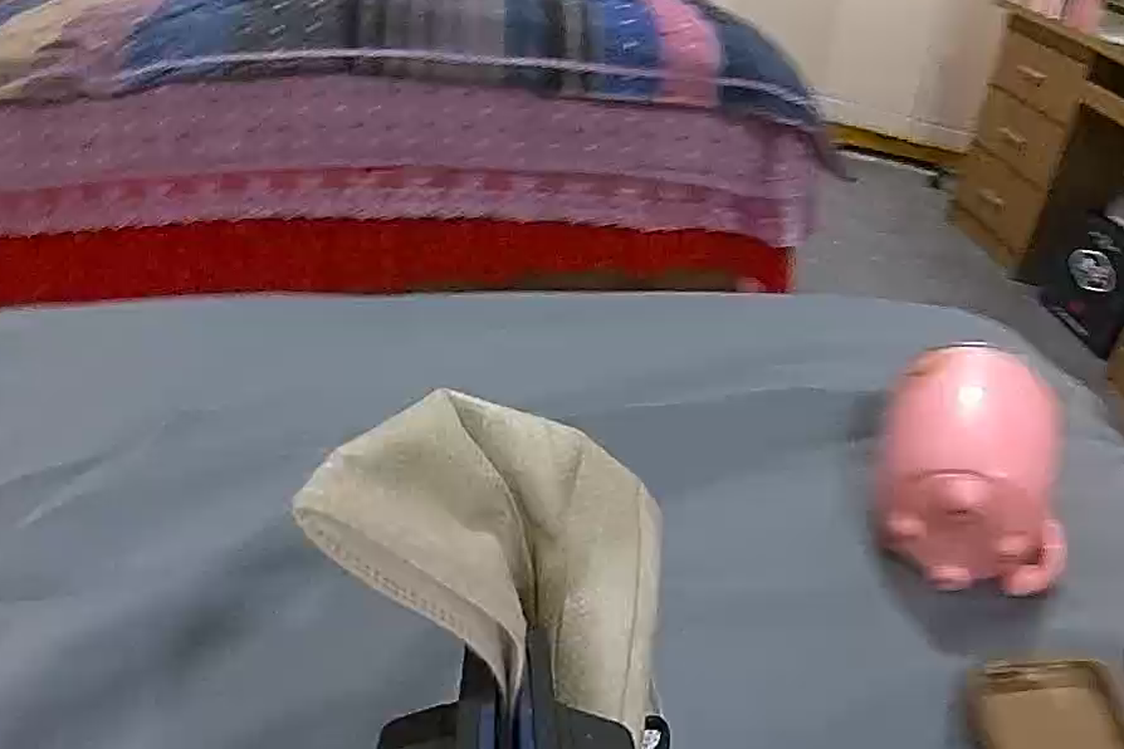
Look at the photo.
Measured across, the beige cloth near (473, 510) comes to 6.1 cm.
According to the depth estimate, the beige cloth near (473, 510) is 12.8 cm from the camera.
